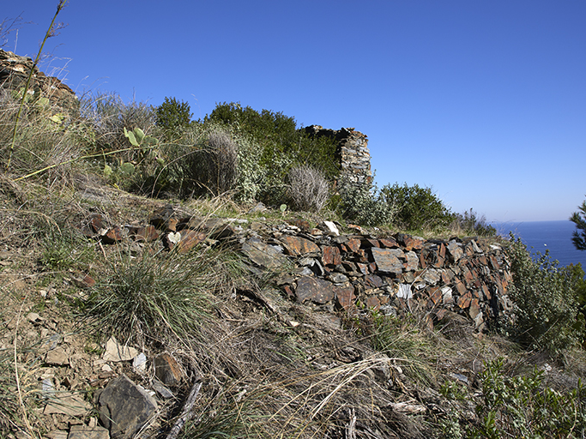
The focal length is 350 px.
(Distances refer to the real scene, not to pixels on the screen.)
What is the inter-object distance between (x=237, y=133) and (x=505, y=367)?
543 cm

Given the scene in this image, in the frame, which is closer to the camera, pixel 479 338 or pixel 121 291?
pixel 121 291

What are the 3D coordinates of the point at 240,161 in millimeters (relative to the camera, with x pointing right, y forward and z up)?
(-847, 5674, 937)

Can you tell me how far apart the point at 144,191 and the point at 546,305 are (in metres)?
6.52

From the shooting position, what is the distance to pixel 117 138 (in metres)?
6.25

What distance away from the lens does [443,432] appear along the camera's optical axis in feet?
6.56

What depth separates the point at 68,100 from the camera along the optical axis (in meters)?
5.95

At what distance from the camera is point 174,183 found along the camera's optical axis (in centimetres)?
565

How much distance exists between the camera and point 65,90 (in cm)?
654

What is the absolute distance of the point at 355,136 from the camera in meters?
9.85

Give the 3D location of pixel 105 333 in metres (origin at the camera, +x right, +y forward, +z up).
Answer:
(-1.12, 2.09, -0.68)

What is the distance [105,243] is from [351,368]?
7.16ft

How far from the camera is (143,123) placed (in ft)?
22.3

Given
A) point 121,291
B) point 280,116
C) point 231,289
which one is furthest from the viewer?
point 280,116

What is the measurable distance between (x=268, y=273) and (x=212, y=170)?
2890 millimetres

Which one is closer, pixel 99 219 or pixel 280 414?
pixel 280 414

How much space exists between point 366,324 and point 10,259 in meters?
2.75

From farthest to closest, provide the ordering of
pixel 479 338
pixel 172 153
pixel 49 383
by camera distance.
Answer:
pixel 172 153 > pixel 479 338 > pixel 49 383

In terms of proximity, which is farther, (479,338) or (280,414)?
(479,338)

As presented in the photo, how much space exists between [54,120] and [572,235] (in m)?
12.7

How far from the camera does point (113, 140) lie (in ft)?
20.1

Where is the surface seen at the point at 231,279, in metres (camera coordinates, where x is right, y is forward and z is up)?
(-0.51, 2.92, -0.49)

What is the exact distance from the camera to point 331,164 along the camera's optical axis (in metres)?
7.88
